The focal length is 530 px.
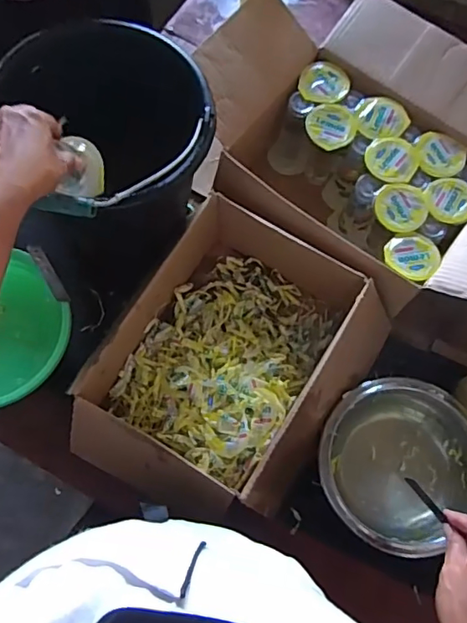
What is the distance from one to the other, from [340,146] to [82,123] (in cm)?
35.9

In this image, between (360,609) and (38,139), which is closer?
(38,139)

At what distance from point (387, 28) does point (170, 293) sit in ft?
1.657

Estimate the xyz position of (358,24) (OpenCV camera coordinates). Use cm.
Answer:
(18.6, -41.9, 83.9)

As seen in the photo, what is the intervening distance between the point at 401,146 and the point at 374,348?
29.2 cm

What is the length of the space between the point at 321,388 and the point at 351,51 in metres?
0.510

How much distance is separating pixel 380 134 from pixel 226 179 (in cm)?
23.4

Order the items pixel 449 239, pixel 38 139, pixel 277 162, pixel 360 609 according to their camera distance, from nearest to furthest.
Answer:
pixel 38 139
pixel 360 609
pixel 449 239
pixel 277 162

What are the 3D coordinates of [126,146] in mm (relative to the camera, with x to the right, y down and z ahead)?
(-129, -194, 658)

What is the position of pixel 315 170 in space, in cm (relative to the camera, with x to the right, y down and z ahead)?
(13.1, -22.1, 88.0)

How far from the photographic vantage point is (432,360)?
2.594ft

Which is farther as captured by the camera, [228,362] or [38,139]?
[228,362]

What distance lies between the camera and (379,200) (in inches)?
29.73

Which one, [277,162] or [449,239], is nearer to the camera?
[449,239]

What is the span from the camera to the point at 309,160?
0.876 m

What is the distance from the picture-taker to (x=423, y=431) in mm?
724

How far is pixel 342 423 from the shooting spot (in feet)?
2.365

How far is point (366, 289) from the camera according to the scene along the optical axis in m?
0.692

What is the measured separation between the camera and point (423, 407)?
2.363 ft

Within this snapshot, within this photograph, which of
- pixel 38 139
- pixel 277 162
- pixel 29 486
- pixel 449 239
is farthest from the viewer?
pixel 29 486

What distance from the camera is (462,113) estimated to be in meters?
0.785

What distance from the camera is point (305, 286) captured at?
81.8 centimetres

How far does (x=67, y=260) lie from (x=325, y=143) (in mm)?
433
